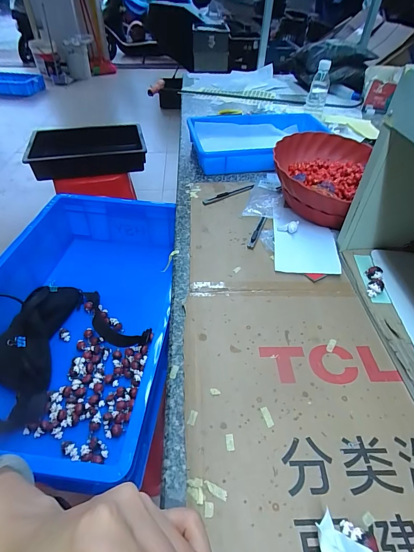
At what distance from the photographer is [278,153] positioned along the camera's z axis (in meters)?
0.615

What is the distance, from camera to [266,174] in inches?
30.30

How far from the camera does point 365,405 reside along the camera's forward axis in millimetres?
356

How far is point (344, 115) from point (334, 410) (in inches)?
46.00

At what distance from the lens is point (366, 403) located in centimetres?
35.7

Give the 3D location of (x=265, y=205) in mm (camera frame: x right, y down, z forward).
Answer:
(120, -145, 638)

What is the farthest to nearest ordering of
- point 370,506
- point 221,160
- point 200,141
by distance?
point 200,141 → point 221,160 → point 370,506

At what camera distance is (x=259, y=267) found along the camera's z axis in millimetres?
511

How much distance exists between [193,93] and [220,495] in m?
1.485

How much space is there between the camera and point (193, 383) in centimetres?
36.7

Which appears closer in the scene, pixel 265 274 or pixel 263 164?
pixel 265 274

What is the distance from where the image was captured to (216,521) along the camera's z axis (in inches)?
10.85

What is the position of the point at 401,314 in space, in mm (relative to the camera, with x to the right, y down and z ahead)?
(271, 53, 433)

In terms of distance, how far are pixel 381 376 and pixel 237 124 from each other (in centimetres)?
78.8

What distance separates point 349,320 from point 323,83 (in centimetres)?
87.8

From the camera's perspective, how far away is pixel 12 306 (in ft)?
2.276

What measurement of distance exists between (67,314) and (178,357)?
44.2cm

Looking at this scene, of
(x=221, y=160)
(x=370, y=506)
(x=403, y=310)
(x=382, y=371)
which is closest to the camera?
(x=370, y=506)

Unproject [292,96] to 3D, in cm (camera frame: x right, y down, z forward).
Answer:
(38.5, -80.4, 139.2)

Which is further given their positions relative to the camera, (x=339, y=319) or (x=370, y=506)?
(x=339, y=319)

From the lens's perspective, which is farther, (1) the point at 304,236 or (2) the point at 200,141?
(2) the point at 200,141

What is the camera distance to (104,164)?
126.1cm

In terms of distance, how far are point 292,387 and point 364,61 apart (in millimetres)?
1620
